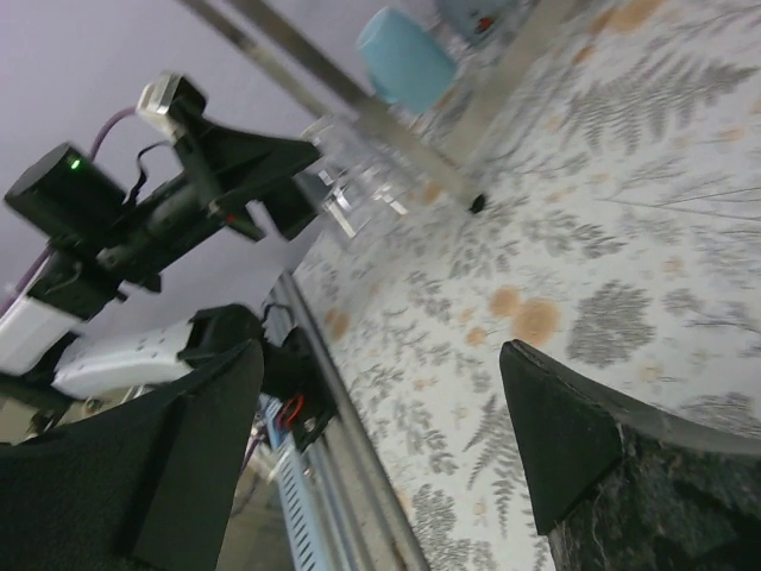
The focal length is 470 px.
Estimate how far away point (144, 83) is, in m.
0.67
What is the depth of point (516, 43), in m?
0.42
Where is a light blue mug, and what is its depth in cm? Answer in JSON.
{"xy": [410, 71], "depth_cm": 52.6}
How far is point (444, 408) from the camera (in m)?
0.39
